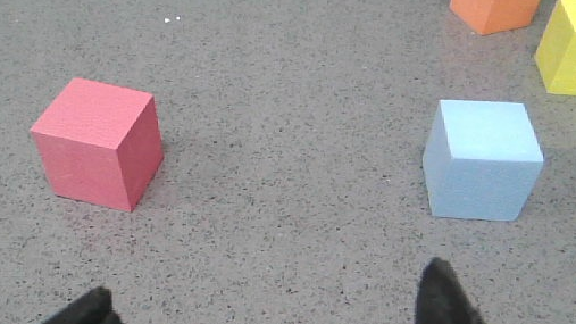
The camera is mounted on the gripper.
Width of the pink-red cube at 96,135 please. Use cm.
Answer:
9.5 cm.
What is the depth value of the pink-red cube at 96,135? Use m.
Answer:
0.357 m.
